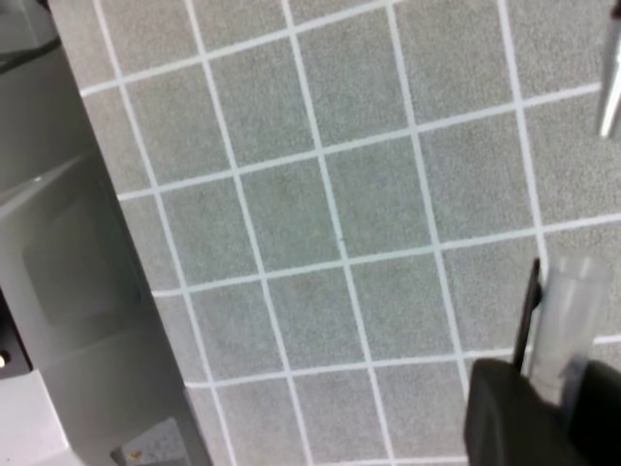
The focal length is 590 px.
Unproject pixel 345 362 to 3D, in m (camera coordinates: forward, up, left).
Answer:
(0.268, -0.051, -0.021)

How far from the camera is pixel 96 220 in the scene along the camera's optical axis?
1.467 ft

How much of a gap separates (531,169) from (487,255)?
37mm

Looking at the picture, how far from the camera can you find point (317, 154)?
24.5 centimetres

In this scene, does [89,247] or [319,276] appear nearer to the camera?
[319,276]

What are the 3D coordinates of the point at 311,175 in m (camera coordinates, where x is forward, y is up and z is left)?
(0.248, 0.032, -0.005)

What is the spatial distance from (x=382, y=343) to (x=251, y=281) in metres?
0.065

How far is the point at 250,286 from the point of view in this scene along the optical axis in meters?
0.270

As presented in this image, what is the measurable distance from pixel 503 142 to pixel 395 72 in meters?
0.049

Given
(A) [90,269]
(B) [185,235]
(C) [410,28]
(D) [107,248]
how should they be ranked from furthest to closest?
(D) [107,248]
(A) [90,269]
(B) [185,235]
(C) [410,28]

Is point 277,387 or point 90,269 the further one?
point 90,269

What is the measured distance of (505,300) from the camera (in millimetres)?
241

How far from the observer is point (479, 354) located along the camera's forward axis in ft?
0.820

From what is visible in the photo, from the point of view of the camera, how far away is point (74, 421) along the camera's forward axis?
45.2cm

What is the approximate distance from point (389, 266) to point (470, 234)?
1.39 inches

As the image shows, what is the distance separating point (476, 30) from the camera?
21.7cm

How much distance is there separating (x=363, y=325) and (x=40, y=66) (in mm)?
323

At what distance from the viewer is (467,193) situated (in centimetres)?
23.4

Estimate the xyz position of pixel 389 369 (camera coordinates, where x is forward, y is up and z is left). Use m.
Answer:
(0.263, -0.053, -0.040)

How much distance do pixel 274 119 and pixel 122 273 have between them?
261mm

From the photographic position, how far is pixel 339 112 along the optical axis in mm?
238

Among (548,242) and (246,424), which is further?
(246,424)

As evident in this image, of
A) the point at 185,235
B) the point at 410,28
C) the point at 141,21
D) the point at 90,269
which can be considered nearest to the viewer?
the point at 410,28
